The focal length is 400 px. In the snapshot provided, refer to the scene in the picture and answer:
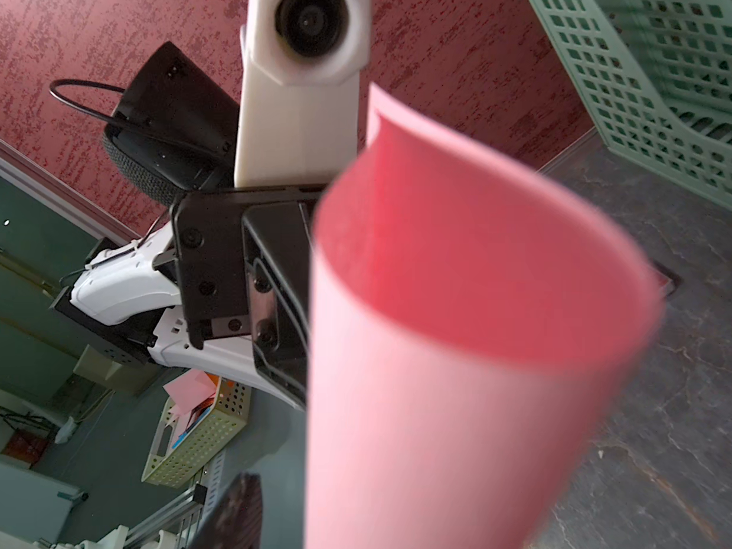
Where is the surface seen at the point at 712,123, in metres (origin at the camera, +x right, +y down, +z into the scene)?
(0.371, -0.152, 0.464)

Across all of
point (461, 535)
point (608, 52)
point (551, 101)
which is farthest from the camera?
point (551, 101)

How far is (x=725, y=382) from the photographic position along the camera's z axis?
1.131 feet

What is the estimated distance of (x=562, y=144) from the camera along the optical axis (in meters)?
0.672

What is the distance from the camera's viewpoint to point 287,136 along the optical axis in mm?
144

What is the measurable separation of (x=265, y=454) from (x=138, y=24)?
0.667 meters

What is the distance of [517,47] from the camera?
58.1 cm

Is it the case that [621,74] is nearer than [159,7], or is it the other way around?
[621,74]

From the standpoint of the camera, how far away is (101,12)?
494 mm

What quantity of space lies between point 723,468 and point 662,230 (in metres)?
0.222

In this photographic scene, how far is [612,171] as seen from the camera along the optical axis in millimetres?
531

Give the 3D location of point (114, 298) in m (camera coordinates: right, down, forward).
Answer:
(-0.235, 0.021, 0.348)

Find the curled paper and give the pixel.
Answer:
(445, 386)

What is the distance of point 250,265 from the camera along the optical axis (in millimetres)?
145

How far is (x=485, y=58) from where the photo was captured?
58.4 cm

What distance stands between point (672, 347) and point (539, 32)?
421 mm

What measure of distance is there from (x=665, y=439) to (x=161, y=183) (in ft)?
1.385

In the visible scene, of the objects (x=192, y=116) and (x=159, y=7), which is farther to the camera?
(x=159, y=7)
